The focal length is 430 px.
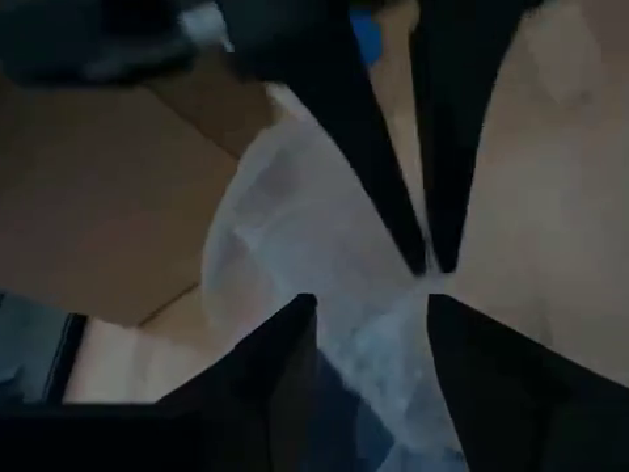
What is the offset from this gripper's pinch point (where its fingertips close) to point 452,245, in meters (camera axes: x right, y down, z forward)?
(0.026, -0.017, 0.013)

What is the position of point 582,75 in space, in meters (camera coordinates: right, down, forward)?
(0.209, -0.125, 0.320)

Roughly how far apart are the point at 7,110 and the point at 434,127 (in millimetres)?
300

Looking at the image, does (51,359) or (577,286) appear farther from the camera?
(51,359)

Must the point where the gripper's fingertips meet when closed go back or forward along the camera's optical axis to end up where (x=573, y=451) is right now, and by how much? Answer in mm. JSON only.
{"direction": "back", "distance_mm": 57}

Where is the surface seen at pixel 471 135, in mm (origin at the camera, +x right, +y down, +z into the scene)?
(40, -26, 106)

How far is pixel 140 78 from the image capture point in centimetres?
14.2

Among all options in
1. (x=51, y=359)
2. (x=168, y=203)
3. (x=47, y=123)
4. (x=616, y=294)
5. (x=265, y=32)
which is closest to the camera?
(x=265, y=32)

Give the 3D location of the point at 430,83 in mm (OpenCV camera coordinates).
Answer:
(28, -37, 101)

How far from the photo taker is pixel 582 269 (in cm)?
25.9

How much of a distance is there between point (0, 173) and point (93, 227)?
0.084 meters

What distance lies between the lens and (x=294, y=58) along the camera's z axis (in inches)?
3.95

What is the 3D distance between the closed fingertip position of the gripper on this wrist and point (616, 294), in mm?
213

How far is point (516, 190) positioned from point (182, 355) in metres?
0.353

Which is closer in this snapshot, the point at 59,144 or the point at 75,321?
the point at 59,144

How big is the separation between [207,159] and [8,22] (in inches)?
10.88

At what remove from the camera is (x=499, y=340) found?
0.253ft

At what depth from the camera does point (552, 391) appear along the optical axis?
59 millimetres

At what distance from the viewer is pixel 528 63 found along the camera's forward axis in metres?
0.354

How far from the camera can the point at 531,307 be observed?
0.876 ft

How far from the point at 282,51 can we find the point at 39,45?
55 mm

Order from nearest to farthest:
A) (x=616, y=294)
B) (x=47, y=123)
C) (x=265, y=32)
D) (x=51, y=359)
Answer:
(x=265, y=32), (x=616, y=294), (x=47, y=123), (x=51, y=359)

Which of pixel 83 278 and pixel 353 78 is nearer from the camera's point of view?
pixel 353 78

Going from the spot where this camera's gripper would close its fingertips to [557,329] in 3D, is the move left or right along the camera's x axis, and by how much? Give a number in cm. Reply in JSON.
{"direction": "right", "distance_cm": 13.5}

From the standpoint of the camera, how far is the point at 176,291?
19.02 inches

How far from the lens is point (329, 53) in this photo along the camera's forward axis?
0.327 ft

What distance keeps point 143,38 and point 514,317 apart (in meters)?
0.258
